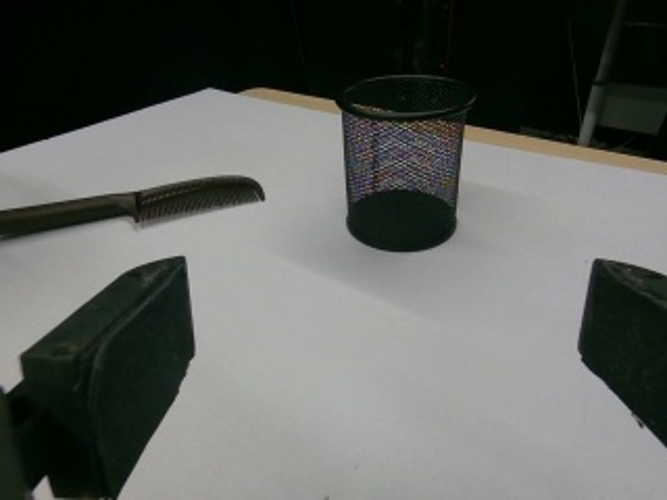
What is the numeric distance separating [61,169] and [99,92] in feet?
3.075

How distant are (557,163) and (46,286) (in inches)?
16.85

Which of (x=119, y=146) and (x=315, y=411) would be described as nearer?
(x=315, y=411)

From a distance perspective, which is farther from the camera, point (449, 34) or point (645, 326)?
point (449, 34)

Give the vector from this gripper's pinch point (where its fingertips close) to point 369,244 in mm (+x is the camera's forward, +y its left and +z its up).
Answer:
(210, -14, 10)

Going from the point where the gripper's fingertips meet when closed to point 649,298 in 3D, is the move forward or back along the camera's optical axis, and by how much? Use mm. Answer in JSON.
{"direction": "back", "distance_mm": 38}

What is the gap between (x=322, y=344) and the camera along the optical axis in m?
0.248

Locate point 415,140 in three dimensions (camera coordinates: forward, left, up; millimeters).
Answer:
(268, -49, 65)

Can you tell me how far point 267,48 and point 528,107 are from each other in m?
1.110

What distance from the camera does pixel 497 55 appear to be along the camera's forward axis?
1.677 metres

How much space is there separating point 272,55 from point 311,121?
3.657 feet

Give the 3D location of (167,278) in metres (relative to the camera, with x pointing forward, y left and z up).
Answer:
(0.083, 0.030, -0.005)

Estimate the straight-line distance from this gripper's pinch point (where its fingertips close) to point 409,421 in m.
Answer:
0.121

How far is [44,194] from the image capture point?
417 mm

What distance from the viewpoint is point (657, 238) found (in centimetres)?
30.9

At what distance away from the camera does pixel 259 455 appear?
198 millimetres

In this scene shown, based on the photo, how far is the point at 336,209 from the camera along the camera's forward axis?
0.370 metres

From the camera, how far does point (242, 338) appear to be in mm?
256

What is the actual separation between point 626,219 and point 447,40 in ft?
5.356

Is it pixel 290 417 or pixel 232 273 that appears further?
pixel 232 273

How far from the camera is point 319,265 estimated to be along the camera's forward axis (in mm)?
308

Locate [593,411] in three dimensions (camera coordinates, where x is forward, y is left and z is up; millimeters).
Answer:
(204, -119, -74)

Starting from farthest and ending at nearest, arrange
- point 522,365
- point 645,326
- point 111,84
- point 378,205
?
1. point 111,84
2. point 378,205
3. point 522,365
4. point 645,326

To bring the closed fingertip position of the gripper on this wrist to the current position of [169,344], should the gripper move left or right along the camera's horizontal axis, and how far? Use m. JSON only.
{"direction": "left", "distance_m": 0.041}

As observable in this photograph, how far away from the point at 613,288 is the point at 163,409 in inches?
3.32

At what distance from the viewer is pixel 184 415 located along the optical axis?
217 millimetres

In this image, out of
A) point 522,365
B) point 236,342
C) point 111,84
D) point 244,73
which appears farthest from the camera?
point 244,73
